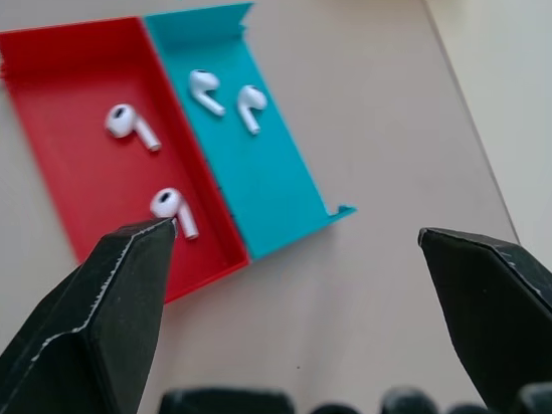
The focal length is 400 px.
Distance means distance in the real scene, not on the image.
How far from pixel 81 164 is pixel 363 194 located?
0.573 feet

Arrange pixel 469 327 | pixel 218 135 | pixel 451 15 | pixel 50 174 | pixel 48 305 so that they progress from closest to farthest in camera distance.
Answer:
pixel 48 305 → pixel 469 327 → pixel 50 174 → pixel 218 135 → pixel 451 15

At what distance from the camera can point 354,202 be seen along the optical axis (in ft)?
0.881

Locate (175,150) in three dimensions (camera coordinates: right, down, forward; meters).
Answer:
(-0.057, -0.032, 0.227)

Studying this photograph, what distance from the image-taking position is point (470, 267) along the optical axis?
0.081 metres

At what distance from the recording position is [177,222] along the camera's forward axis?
21.7 centimetres

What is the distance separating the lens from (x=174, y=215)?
215mm

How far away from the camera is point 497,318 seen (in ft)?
0.240

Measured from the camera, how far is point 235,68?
26.0 centimetres

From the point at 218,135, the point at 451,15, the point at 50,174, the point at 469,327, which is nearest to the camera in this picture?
the point at 469,327

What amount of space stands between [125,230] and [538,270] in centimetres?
8.0

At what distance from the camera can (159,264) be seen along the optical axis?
0.290 ft

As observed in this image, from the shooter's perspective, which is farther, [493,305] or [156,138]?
[156,138]

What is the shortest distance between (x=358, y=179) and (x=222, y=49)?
12.5 centimetres

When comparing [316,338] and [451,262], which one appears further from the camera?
[316,338]

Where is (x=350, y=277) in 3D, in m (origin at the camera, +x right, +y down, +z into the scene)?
(0.047, 0.044, 0.250)

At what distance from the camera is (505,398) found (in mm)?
72

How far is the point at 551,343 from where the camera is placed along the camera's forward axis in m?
0.061

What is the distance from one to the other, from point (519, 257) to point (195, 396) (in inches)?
2.41

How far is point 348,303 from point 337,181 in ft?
0.264

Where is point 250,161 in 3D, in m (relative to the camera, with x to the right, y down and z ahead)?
(-0.015, -0.028, 0.246)

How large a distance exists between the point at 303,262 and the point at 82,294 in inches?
7.34

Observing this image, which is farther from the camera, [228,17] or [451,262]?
[228,17]
